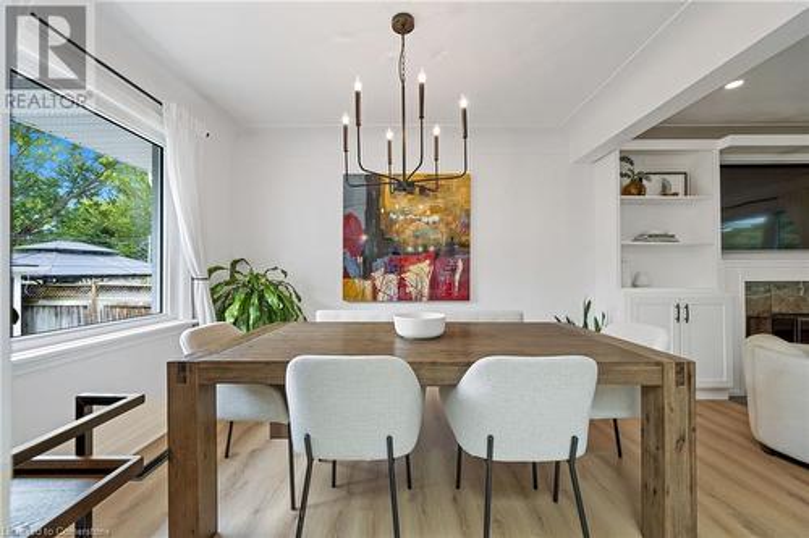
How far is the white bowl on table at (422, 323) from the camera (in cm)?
190.5
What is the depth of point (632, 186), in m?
3.45
